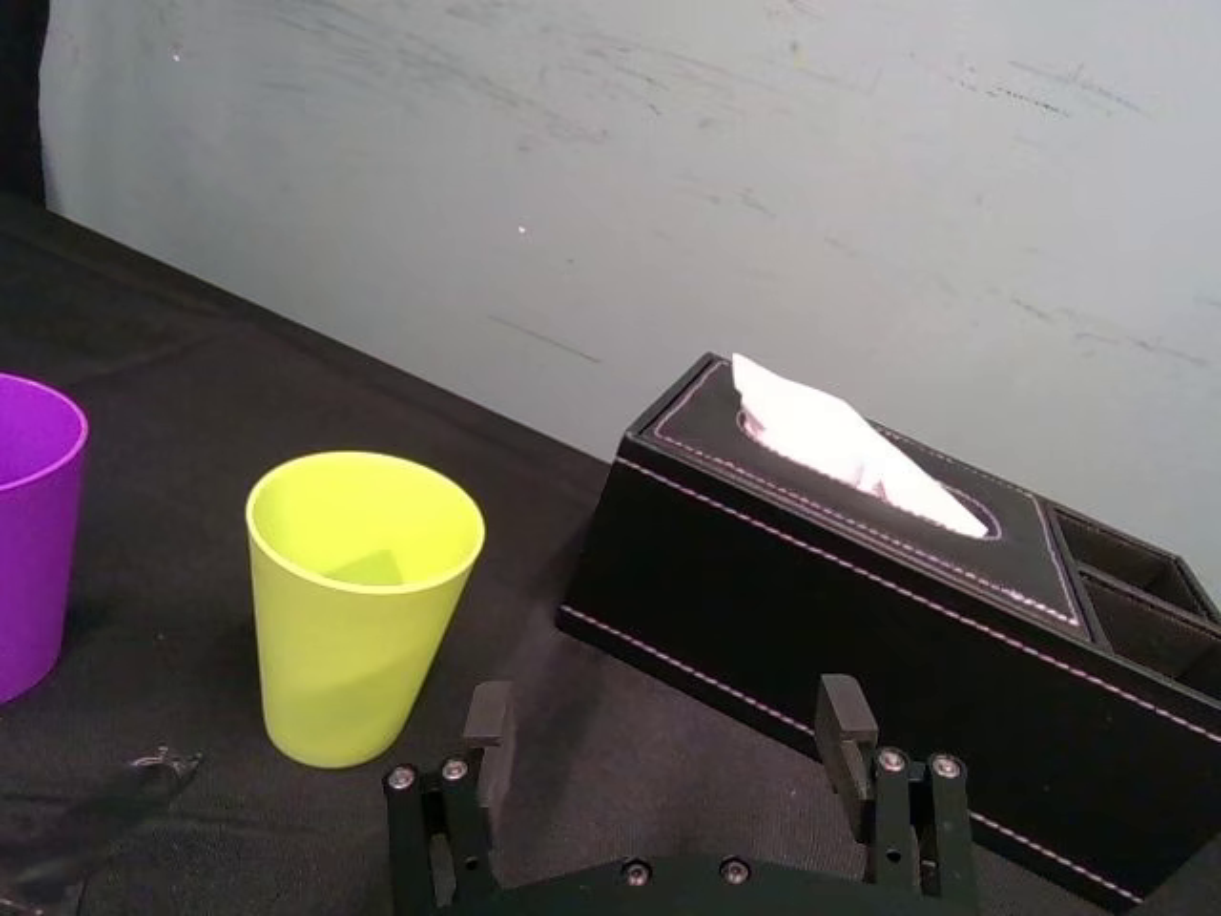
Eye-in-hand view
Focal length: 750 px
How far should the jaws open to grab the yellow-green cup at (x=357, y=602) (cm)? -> I'd put it at 5.5 cm.
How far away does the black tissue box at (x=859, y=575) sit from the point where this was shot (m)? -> Its depth is about 0.257 m.
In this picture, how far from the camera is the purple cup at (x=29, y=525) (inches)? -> Approximately 7.4 in.
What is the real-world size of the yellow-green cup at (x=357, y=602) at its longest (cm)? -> Best guess, 9.4 cm.
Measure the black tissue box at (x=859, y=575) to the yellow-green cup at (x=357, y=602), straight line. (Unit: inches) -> It comes to 6.4 in.
